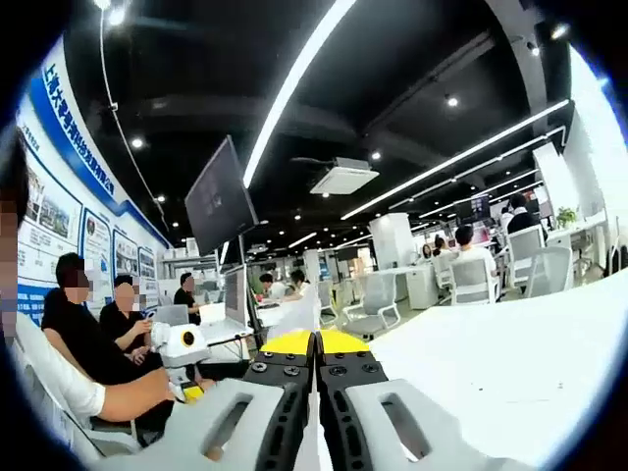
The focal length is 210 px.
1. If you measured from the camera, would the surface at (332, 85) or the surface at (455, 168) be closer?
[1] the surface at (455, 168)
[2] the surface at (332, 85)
2
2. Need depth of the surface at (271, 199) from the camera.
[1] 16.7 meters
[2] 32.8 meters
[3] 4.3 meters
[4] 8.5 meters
3
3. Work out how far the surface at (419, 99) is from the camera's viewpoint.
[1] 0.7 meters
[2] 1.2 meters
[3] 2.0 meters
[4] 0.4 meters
3
